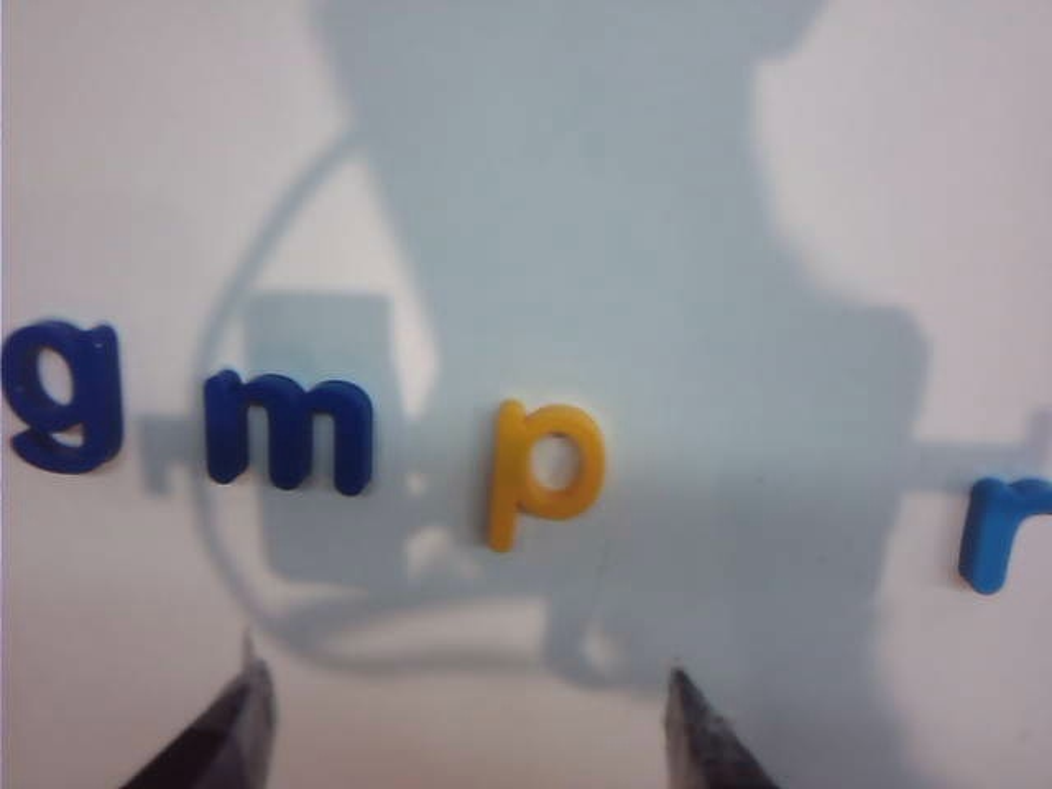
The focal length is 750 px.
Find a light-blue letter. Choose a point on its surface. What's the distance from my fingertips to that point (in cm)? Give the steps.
Where the fingertips would meet: at (465, 683), depth ≈ 9.6 cm
Light-blue letter: at (1001, 526), depth ≈ 14.8 cm
Forward = object depth - fingertip depth = 14.8 - 9.6 = 5.2 cm
Right of the fingertips ≈ 10.1 cm
Down from the fingertips ≈ -1.1 cm
Distance = sqrt(forward^2 + right^2 + down^2) = sqrt(5.2^2 + 10.1^2 + (-1.1)^2) = 11.4 cm
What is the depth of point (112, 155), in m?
0.147
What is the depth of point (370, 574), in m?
0.166
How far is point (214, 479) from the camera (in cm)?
15.7
